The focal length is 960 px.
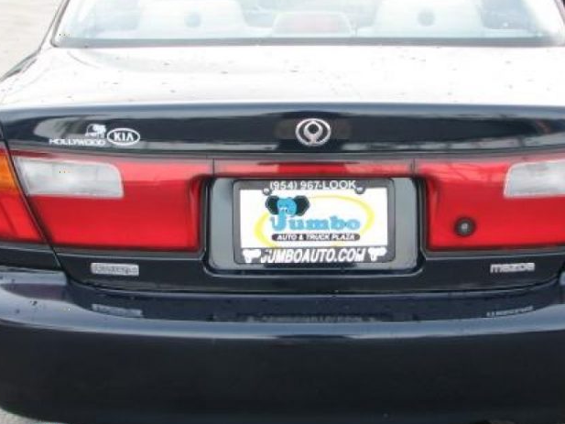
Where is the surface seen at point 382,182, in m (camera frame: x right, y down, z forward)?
(0.22, -0.07, 2.13)

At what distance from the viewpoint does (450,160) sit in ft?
6.95

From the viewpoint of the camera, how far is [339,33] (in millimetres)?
2773

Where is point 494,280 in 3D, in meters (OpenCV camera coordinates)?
(0.49, 0.16, 2.21)

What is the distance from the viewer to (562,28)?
2887mm

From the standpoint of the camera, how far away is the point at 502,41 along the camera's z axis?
274 cm

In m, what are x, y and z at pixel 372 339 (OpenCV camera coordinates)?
(0.20, 0.28, 2.12)

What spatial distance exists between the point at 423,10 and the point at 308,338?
4.11ft

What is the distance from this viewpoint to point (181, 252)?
2.20 meters

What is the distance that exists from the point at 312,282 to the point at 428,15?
1102 mm

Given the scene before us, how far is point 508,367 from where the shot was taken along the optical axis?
6.99ft

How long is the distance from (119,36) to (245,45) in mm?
428

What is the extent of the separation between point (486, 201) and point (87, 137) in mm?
907

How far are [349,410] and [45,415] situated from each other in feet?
2.34

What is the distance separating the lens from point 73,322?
7.15ft

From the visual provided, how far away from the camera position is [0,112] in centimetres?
227

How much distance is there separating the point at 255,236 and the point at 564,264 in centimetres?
73

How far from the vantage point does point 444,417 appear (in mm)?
2193
